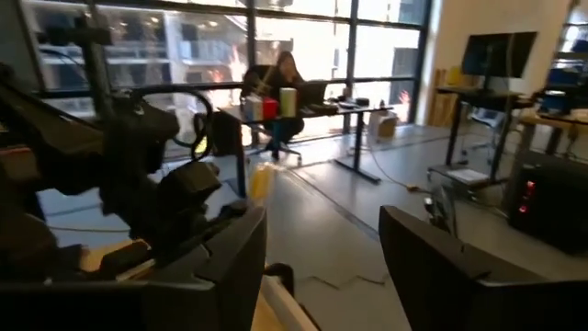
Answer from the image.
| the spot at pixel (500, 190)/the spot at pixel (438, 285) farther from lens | spot at pixel (500, 190) |
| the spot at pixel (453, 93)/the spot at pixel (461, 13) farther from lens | spot at pixel (461, 13) |
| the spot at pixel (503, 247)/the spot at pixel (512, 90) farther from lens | spot at pixel (512, 90) |
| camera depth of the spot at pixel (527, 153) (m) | 2.4 |
